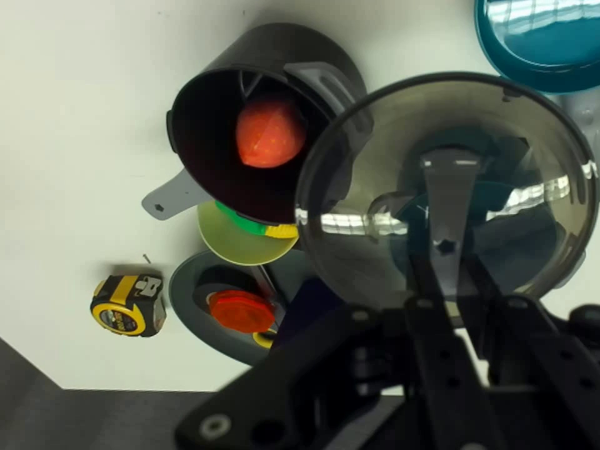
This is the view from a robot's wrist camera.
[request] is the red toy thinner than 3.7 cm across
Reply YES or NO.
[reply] NO
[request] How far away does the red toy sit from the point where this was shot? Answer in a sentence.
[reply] The camera is 30.4 cm from the red toy.
